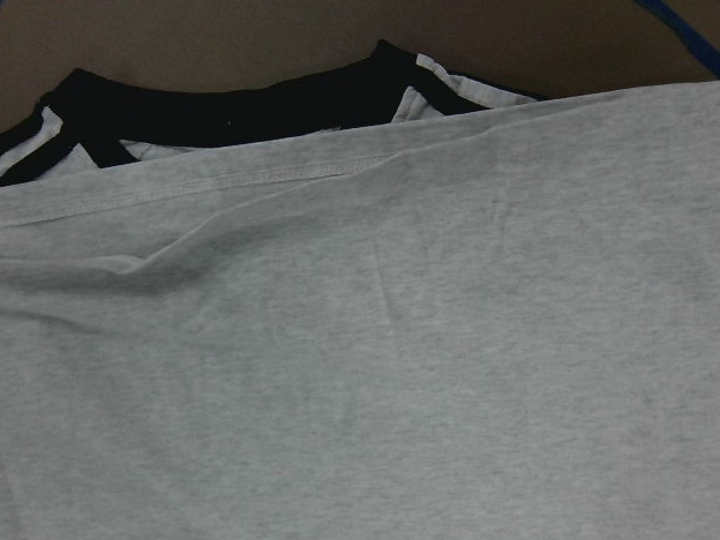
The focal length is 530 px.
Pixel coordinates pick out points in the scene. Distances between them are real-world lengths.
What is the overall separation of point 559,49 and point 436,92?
0.067 metres

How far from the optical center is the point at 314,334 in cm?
28.2

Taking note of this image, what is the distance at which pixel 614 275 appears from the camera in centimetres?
26.6

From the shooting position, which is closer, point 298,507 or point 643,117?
point 643,117

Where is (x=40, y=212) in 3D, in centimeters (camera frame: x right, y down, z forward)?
(-17.0, -3.1, 28.6)

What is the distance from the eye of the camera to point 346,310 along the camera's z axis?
279 mm

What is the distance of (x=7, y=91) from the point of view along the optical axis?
0.938ft

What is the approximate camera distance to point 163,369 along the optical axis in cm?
28.9

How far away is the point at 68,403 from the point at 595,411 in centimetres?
27.9

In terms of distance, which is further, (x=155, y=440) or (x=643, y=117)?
(x=155, y=440)

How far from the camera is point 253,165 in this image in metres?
0.280

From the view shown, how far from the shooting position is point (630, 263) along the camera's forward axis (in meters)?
0.265

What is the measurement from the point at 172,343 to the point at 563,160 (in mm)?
225

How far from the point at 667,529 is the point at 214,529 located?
238 millimetres

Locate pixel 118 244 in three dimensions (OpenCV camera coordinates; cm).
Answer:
(-12.8, -1.4, 28.3)

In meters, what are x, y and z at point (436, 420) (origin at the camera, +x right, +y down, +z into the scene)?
(0.040, 0.078, 0.277)

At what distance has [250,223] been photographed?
0.922 ft

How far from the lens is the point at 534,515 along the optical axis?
0.908ft

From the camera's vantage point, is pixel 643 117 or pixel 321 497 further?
pixel 321 497

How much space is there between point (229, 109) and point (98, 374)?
0.159 metres

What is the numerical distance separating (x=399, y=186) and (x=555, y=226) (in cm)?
8.1
